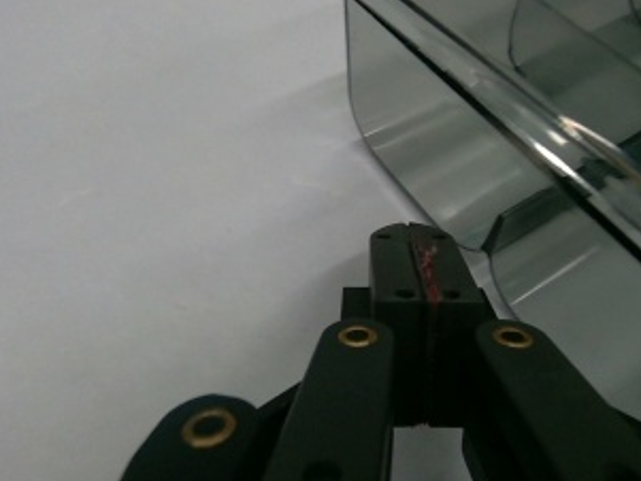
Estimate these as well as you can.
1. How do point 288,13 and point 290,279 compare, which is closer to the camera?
point 290,279
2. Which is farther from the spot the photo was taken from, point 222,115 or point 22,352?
point 222,115
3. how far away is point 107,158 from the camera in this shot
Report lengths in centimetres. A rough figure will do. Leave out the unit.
15
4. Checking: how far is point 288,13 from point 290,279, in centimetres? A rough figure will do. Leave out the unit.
12
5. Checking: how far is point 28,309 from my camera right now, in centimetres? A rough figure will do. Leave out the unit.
12
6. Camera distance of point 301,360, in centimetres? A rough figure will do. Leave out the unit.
11
